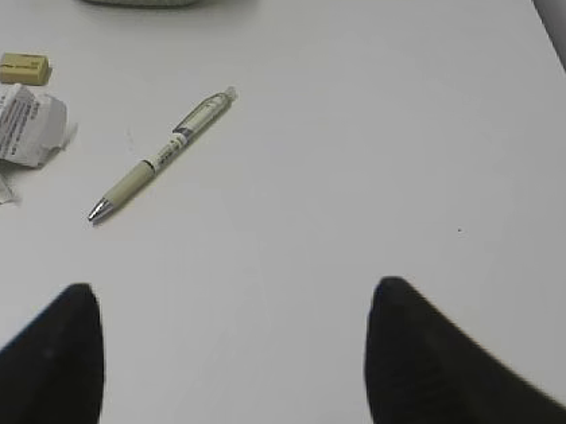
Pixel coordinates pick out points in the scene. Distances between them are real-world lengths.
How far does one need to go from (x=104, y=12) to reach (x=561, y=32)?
14.55 inches

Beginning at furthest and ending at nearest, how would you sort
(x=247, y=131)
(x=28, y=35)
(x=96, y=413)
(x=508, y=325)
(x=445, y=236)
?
(x=28, y=35)
(x=247, y=131)
(x=445, y=236)
(x=508, y=325)
(x=96, y=413)

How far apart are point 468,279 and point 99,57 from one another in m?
0.31

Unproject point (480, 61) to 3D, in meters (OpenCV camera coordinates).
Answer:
(0.150, -0.116, 0.515)

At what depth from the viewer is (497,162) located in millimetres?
454

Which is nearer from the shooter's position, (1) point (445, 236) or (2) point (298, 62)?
(1) point (445, 236)

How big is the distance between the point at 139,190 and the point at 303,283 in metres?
0.12

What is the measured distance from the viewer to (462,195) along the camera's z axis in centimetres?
43.4

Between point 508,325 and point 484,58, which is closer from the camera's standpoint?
point 508,325

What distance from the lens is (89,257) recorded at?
0.39 metres

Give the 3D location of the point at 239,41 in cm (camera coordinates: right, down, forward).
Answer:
(-3.4, -13.3, 51.1)

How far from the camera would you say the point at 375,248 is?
0.41 metres

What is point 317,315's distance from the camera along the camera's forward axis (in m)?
0.38

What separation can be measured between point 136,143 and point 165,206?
0.06 m

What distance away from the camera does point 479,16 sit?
54.6 cm

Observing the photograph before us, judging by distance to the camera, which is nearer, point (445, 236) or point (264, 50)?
point (445, 236)

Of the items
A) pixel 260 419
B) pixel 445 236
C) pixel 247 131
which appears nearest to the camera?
pixel 260 419

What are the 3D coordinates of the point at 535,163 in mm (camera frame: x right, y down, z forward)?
(169, -33, 455)

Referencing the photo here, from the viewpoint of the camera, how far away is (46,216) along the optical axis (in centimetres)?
40.1

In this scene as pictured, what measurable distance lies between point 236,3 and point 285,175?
18.6 centimetres

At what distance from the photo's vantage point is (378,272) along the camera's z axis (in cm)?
39.5

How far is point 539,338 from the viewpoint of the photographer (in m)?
0.38

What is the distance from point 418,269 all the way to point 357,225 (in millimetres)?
45
